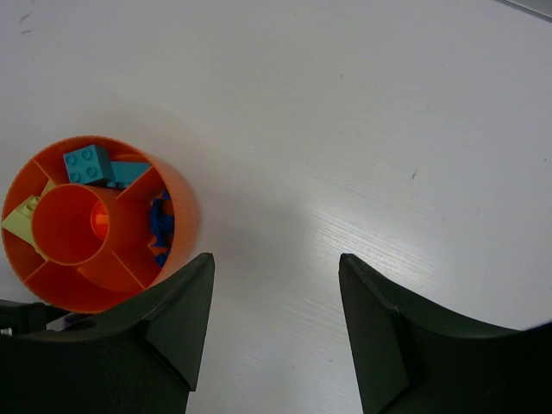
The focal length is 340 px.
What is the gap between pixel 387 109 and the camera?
0.37 metres

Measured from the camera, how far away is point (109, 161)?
0.31 meters

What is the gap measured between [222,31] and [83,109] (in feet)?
0.59

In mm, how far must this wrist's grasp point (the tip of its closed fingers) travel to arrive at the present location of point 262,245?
223

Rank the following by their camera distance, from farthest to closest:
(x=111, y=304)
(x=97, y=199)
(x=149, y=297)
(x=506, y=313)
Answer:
(x=506, y=313)
(x=97, y=199)
(x=111, y=304)
(x=149, y=297)

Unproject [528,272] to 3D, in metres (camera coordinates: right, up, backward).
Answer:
(0.267, -0.066, -0.363)

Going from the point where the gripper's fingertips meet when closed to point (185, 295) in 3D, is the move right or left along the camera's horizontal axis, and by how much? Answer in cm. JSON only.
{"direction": "left", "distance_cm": 2.7}

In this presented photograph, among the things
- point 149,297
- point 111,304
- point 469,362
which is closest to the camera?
point 469,362

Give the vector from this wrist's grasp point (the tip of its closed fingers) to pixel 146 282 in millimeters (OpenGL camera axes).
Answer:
(-110, -38, -132)

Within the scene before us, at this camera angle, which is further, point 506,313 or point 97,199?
point 506,313

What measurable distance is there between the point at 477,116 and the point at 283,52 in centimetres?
22.4

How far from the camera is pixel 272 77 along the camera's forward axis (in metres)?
0.37

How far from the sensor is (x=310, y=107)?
37.2cm

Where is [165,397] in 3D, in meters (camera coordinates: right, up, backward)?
(-0.030, -0.047, -0.085)

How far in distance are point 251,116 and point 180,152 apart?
0.09 meters

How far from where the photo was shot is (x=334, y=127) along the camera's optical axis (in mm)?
371

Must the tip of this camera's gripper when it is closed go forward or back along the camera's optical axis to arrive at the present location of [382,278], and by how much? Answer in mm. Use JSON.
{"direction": "back", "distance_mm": 39}

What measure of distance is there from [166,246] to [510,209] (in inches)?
14.32

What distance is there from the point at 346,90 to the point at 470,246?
0.711 ft

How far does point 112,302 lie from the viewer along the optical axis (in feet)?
0.95

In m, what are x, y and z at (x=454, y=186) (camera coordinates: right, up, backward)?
(0.188, 0.027, -0.367)

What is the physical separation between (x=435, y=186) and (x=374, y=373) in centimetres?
31.3

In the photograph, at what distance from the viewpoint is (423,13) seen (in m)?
0.37

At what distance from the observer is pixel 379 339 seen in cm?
9.3

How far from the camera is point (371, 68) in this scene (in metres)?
0.37

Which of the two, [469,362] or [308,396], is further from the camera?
[308,396]
